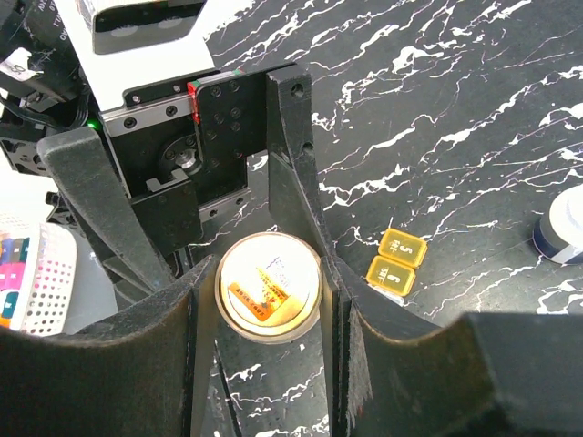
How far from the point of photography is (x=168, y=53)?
0.161 metres

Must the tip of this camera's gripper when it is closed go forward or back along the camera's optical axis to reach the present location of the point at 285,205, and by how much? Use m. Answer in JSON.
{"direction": "forward", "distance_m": 0.056}

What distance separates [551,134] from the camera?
0.344m

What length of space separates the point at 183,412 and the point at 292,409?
30.7cm

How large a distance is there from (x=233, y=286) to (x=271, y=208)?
9.7cm

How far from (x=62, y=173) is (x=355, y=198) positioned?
12.21 inches

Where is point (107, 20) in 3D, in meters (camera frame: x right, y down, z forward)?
(-0.067, -0.073, 0.129)

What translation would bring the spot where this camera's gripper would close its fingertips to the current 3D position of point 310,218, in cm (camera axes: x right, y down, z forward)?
(1.8, -1.8, 4.1)

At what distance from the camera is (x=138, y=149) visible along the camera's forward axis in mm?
162

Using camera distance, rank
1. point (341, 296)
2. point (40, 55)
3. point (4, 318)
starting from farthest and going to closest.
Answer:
point (4, 318) → point (40, 55) → point (341, 296)

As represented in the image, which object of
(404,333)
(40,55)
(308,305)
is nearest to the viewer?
(404,333)

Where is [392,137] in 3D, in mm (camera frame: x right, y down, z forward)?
(113, -96, 405)

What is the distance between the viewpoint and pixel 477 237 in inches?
13.45

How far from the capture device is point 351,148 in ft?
1.382

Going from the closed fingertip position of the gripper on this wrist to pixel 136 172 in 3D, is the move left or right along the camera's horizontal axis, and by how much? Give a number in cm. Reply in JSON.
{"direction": "left", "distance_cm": 6.4}

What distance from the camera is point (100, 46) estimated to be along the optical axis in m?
0.143

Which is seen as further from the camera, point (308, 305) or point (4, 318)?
point (4, 318)

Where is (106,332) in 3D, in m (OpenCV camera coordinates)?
(-0.035, 0.021, 0.067)

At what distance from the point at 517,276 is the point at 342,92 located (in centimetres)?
28.4

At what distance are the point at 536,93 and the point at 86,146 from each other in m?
0.409

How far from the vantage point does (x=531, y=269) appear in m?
0.317

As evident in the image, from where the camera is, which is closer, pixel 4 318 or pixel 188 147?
pixel 188 147

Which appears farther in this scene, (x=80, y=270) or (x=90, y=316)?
(x=80, y=270)

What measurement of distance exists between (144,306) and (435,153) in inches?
14.23

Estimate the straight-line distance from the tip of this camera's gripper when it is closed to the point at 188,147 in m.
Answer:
0.076

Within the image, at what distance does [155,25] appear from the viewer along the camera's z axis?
0.142 m

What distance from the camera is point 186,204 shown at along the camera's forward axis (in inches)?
7.35
